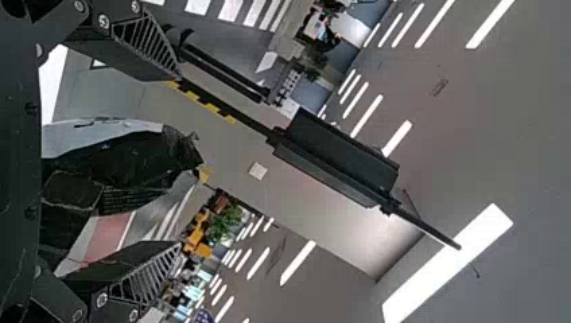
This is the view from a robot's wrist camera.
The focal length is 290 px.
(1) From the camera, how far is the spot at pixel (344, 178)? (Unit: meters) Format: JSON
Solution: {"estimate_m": 1.65}
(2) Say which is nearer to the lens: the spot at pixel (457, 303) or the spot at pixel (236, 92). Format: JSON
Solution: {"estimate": "spot at pixel (457, 303)"}
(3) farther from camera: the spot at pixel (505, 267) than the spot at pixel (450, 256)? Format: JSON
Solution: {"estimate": false}
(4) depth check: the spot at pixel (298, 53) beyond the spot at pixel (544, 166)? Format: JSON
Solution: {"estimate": true}
